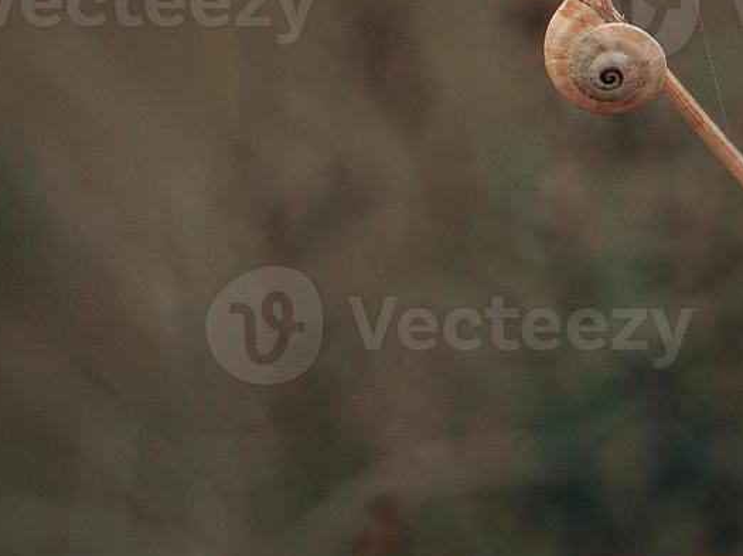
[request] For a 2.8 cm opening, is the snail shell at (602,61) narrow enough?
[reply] yes
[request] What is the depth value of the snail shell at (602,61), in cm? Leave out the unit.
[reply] 19.5
